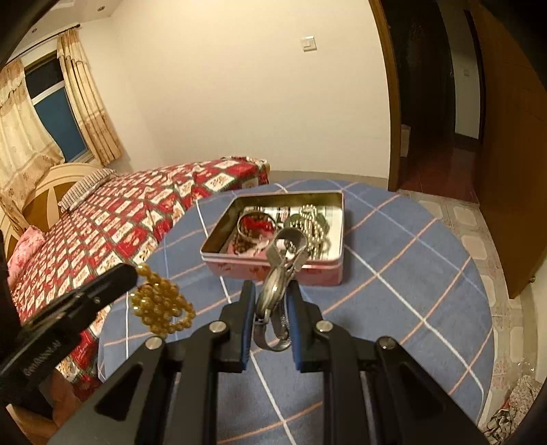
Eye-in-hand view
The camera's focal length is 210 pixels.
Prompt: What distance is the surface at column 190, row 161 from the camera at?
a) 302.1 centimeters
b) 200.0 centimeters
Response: b) 200.0 centimeters

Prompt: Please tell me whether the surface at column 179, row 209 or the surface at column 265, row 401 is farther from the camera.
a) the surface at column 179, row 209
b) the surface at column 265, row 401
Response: a) the surface at column 179, row 209

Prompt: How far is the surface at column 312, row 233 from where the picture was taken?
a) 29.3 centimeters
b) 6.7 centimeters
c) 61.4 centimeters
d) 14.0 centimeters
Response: a) 29.3 centimeters

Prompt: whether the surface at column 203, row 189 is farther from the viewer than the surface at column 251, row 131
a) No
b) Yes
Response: a) No

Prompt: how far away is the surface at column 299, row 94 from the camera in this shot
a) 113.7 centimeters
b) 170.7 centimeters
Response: a) 113.7 centimeters

